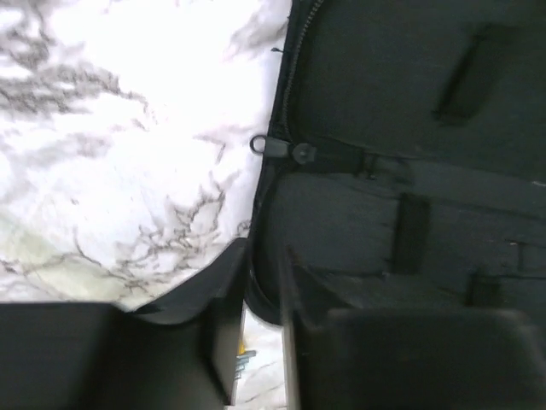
**Question:** Can you tell how far the spot at <136, 272> is from the camera in cm?
**Answer:** 20.4 centimetres

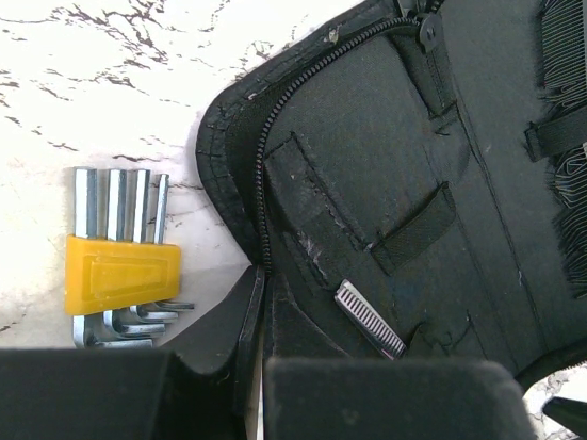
**Question:** Can you tell how far the spot at <80, 34> is from the camera in cm?
**Answer:** 11.4 centimetres

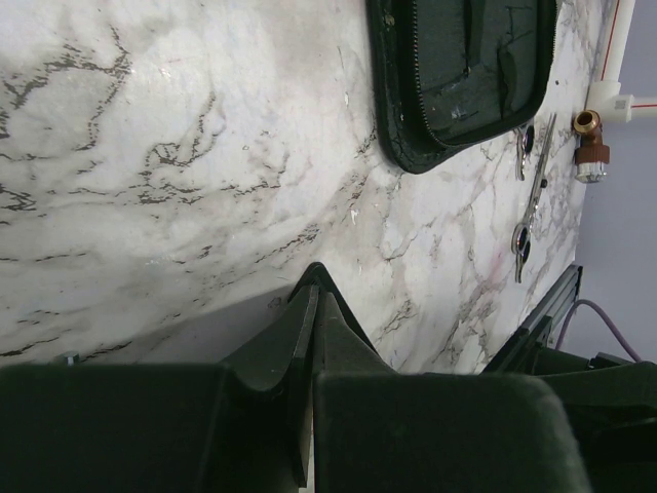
**Question:** Can you tell how far the spot at <352, 34> is from the camera in cm?
**Answer:** 14.8 centimetres

